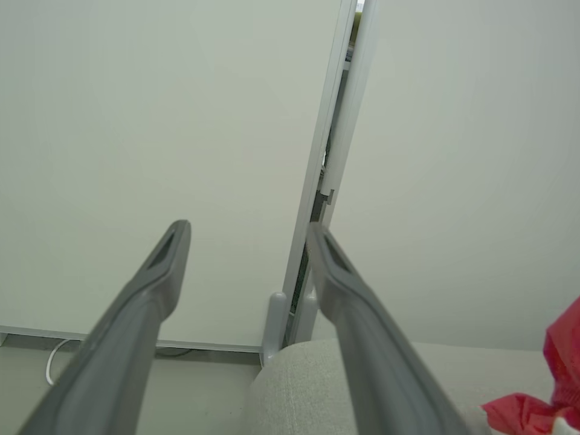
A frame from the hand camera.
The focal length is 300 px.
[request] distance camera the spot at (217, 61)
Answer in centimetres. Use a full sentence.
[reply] The distance from the camera to the spot at (217, 61) is 51.9 cm.
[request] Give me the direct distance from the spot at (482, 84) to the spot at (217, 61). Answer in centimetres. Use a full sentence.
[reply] Measured in 3D, the distance from the spot at (482, 84) to the spot at (217, 61) is 52.1 cm.
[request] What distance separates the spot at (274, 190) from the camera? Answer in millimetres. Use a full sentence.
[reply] The z-distance from the camera to the spot at (274, 190) is 620 mm.
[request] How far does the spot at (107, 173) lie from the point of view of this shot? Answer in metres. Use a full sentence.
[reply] From the viewpoint of this photo, the spot at (107, 173) is 0.542 m away.
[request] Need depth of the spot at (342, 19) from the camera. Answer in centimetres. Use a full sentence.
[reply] The camera sees the spot at (342, 19) at a depth of 54.0 cm.
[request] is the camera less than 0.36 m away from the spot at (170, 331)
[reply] No.
